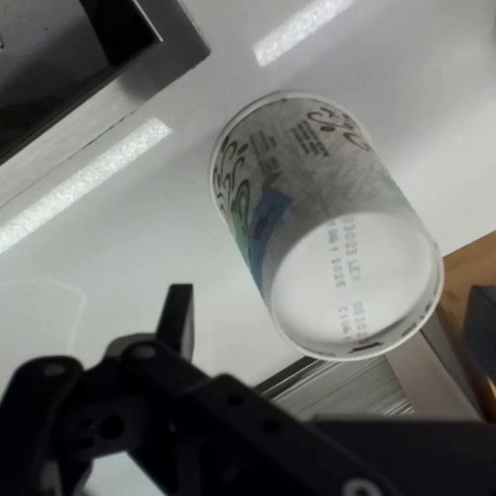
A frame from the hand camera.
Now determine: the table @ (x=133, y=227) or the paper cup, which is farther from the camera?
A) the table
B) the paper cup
A
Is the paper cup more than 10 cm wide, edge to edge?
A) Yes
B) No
B
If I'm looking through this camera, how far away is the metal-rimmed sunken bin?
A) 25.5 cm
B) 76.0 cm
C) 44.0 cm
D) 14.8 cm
A
